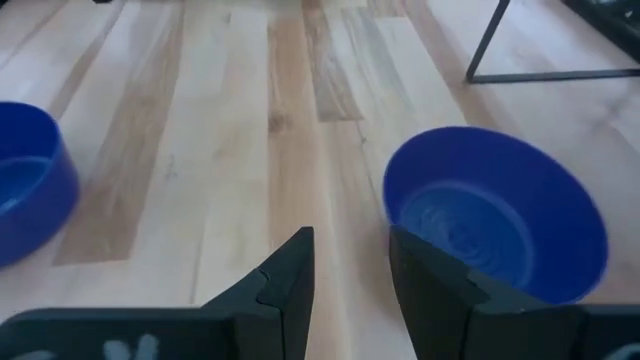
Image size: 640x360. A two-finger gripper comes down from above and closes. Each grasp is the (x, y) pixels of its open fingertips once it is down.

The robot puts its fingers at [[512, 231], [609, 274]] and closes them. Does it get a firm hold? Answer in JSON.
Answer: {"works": true}

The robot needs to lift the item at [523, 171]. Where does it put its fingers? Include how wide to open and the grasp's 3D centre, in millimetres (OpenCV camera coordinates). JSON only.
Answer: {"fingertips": [[356, 174], [436, 204]], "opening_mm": 56, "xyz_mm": [48, 5, 215]}

